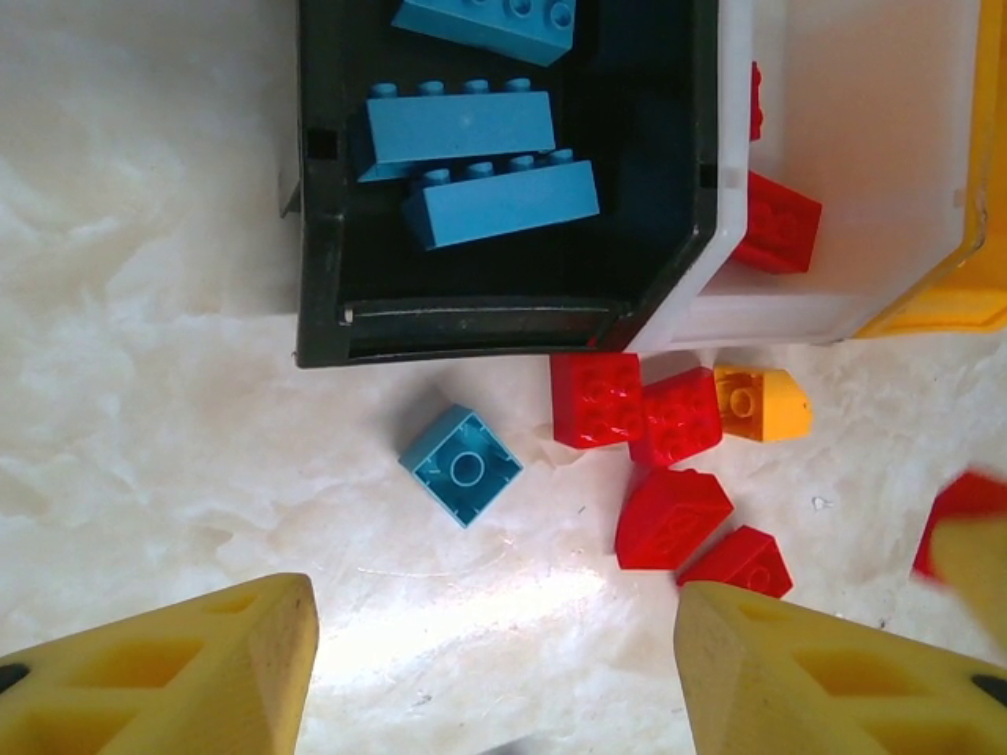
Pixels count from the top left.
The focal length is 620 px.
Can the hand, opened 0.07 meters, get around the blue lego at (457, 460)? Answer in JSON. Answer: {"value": true}
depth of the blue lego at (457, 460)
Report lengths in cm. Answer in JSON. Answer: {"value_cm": 22.5}
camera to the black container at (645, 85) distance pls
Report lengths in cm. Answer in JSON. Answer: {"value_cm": 20.1}
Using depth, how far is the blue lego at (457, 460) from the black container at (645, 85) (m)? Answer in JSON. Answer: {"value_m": 0.142}
